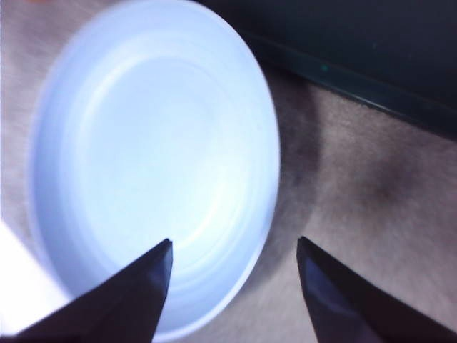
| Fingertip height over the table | 5.3 cm |
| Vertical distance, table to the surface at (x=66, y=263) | 1.9 cm |
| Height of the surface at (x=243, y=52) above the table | 2.3 cm |
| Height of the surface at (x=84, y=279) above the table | 1.5 cm |
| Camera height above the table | 16.2 cm |
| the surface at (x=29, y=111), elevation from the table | 0.0 cm |
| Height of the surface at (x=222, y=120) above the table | 0.0 cm |
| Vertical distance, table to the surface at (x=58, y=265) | 2.4 cm |
